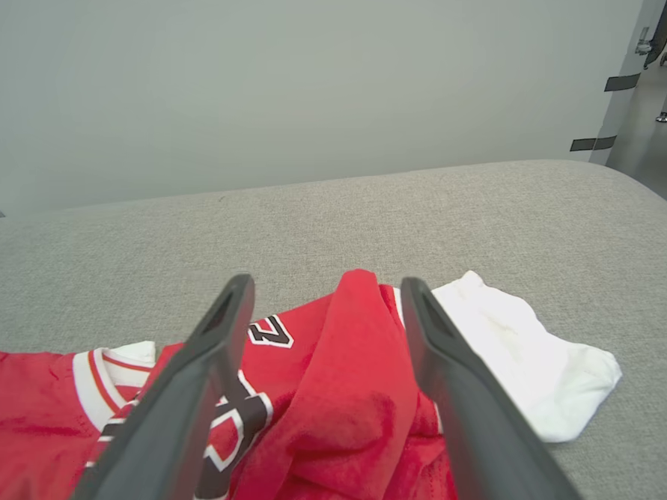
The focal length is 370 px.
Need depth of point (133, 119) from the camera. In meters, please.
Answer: Close to 0.602 m.
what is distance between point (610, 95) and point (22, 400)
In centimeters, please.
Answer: That's roughly 76.0 cm.
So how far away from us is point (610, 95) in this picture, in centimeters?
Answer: 55.7 cm, roughly.
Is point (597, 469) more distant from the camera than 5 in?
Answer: yep
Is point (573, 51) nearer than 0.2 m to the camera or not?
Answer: nope
